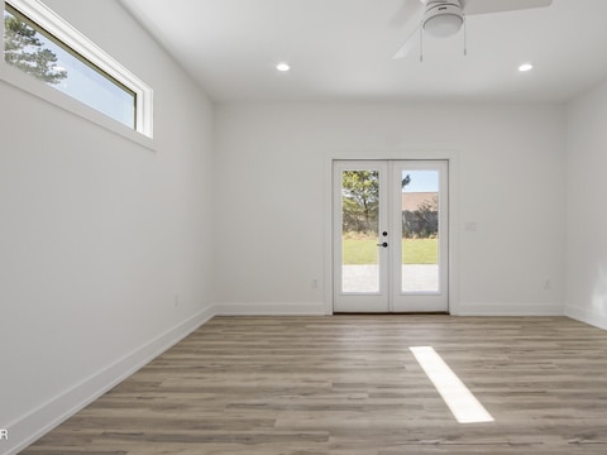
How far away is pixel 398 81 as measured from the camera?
406 cm

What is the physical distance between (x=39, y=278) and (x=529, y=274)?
5.12 meters

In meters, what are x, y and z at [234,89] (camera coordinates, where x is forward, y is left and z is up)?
(4.49, 0.82, 1.69)

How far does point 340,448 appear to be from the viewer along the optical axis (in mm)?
1848

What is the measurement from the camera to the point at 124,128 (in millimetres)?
2899

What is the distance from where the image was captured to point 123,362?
113 inches

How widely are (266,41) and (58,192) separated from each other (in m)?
2.14

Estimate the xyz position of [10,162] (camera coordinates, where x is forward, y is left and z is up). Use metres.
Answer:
(1.93, 1.44, 0.32)

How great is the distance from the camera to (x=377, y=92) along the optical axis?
14.5 feet

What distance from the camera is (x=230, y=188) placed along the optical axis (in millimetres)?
4979

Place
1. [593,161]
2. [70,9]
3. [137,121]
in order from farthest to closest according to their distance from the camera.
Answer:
[593,161], [137,121], [70,9]

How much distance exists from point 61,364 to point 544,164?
5.47m

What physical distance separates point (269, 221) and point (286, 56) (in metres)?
2.11

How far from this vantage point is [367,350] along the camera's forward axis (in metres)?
3.35

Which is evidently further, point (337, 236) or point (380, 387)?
point (337, 236)

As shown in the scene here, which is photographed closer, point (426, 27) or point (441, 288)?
point (426, 27)

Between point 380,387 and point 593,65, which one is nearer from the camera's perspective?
point 380,387

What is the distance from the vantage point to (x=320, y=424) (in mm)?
2087

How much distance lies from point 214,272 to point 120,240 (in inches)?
84.6

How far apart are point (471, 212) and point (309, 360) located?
3.02 m

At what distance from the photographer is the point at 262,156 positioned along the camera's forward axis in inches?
194

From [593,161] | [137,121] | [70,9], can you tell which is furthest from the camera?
[593,161]

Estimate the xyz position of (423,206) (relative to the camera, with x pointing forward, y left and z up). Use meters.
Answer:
(4.82, -1.65, 0.29)
